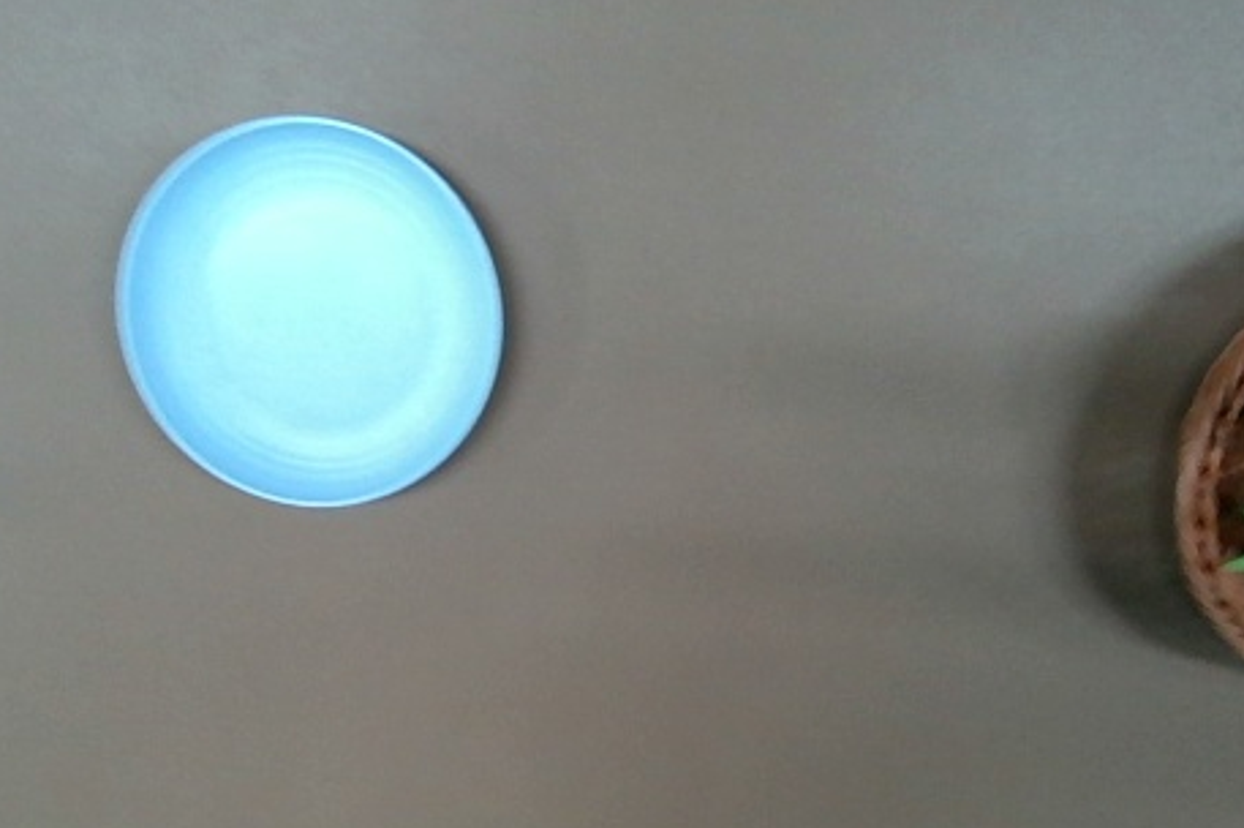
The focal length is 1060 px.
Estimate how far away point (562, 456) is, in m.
0.588
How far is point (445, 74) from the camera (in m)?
0.531
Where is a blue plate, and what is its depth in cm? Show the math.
Pixel: (306, 287)
Edges: (310, 118), (310, 505)
Span in the image = 505 − 118 = 387 px
Physical span ≈ 19.9 cm
Distance = focal length × physical span ÷ span in the image = 1060 × 19.9 ÷ 387 = 54.5 cm
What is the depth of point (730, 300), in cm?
55.8
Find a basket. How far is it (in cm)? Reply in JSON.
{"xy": [1231, 458], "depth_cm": 53.2}
